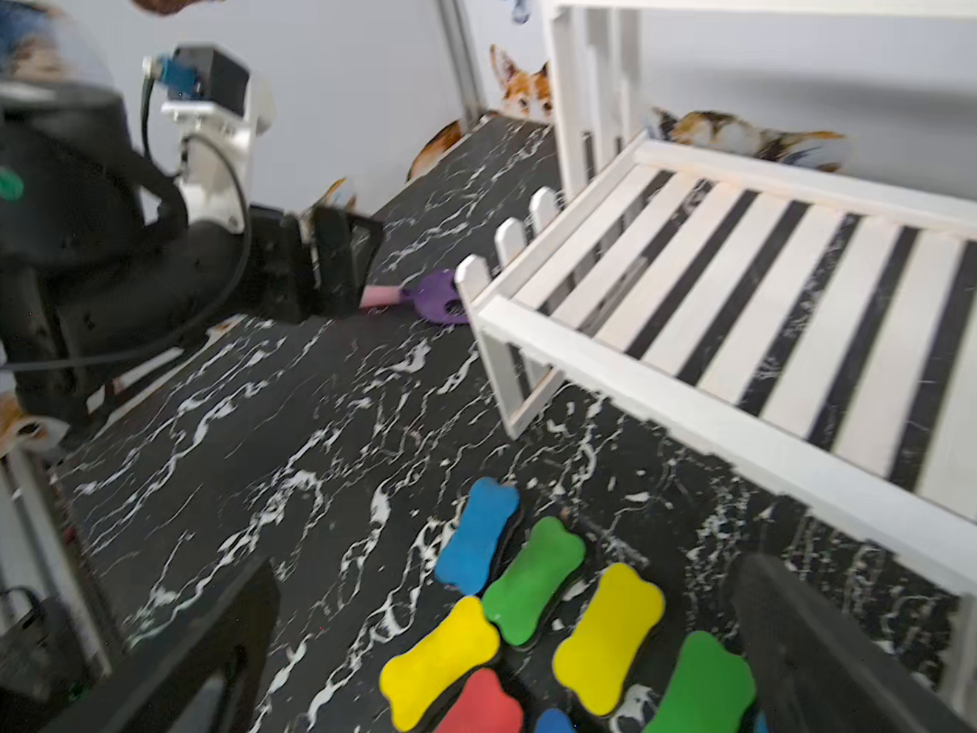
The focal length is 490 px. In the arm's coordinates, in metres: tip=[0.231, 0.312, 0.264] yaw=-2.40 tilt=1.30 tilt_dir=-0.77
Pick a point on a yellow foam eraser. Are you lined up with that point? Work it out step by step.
Yellow foam eraser: pixel (459, 647)
Where the gripper would land if it went straight down: below the image
Gap right in the image ≈ -0.082 m
Gap up in the image ≈ 0.053 m
Image right, in the arm's axes = (cos(yaw), sin(yaw)) = (cos(-2.40), sin(-2.40)) = (-0.737, -0.675)
Image up, in the arm's axes = (-sin(yaw), cos(yaw)) = (0.675, -0.737)
Move = gap right × image right + gap up × image up = -0.082 × (-0.737, -0.675) + 0.053 × (0.675, -0.737) = (0.096, 0.016) m
New position = tip + move = (0.231, 0.312) + (0.096, 0.016) = (0.327, 0.328) m
Distance to move = √(0.096² + 0.016²) = 0.097 m
Lined up (within 0.02 m)? 0.097 ≥ 0.02, so no
